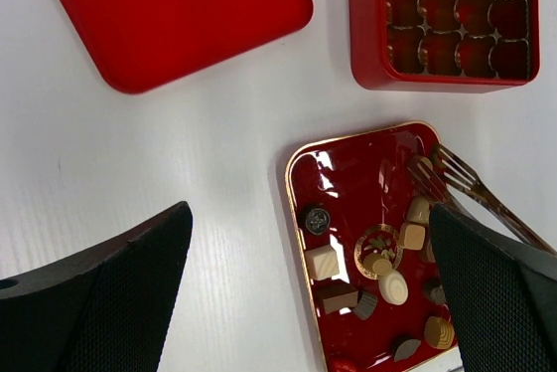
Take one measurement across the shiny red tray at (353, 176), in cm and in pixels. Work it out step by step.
True span ≈ 23.6 cm
Edges: (356, 135), (404, 371)
Apparent span = √((404 − 356)² + (371 − 135)²) = 241 px
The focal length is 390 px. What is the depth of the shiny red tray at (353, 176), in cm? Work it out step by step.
Distance from the camera = focal length × true span / apparent span = 390 × 23.6 / 241 = 38.2 cm
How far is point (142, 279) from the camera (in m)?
0.107
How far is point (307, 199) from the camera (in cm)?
35.7
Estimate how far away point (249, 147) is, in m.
0.339
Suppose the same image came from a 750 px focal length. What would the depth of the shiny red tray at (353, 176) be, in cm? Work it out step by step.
Distance from the camera = focal length × true span / apparent span = 750 × 23.6 / 241 = 73.4 cm
